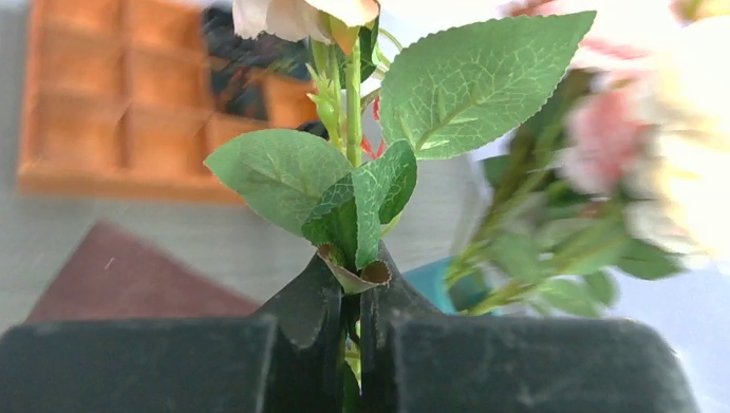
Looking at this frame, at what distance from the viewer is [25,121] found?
0.393 m

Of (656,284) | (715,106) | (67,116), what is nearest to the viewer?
(715,106)

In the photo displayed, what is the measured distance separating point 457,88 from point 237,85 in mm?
485

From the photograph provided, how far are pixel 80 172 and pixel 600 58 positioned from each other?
42.1cm

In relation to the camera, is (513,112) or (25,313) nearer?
(513,112)

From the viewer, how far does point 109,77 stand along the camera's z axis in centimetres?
49.9

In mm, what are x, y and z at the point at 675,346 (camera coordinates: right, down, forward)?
(452, 204, 671)

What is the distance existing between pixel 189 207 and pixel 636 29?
441 mm

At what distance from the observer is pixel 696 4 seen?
0.764 feet

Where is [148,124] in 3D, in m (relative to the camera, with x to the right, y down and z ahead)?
(-0.236, -0.090, 0.489)

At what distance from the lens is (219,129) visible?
52.4 cm

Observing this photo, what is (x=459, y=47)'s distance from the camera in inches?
3.76

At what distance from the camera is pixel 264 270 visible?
0.529 metres

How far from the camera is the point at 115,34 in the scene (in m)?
0.517

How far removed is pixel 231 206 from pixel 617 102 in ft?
1.389

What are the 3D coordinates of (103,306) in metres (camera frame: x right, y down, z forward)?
(-0.237, 0.091, 0.409)

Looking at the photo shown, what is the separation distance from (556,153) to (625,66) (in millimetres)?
68

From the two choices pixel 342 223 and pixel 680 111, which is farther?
pixel 680 111

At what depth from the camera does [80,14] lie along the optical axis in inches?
19.90

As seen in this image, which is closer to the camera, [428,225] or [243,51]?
[243,51]

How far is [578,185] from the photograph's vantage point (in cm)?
27.7

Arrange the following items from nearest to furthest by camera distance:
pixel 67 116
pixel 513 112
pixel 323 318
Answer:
pixel 323 318
pixel 513 112
pixel 67 116

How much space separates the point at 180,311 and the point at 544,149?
1.197ft
